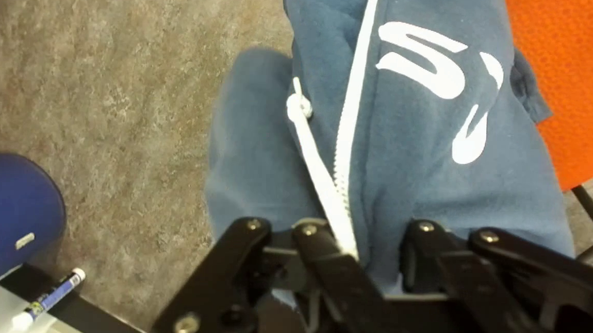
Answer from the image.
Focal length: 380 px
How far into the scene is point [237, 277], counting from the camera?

0.1 m.

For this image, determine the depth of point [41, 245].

1.6 m.

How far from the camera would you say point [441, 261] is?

0.1 m.

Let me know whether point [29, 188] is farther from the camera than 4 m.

No.

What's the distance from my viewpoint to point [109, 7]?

1.3 m.

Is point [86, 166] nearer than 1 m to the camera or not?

No.

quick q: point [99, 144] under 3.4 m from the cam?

Yes.

